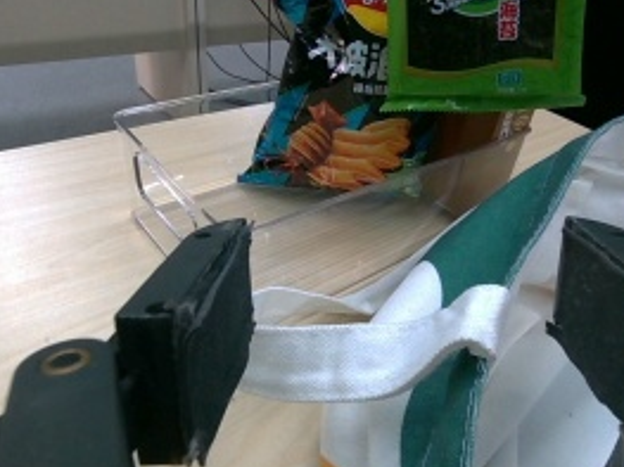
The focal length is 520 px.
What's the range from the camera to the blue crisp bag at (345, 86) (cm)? 33.3 cm from the camera.
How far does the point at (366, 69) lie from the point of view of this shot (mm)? 324 mm, roughly.
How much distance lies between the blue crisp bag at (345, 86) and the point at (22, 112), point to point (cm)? About 193.1 cm.
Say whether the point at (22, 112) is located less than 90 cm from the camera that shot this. no
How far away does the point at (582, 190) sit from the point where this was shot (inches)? It's about 9.7 in away.
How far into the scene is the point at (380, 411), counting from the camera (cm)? Around 17.0 cm.
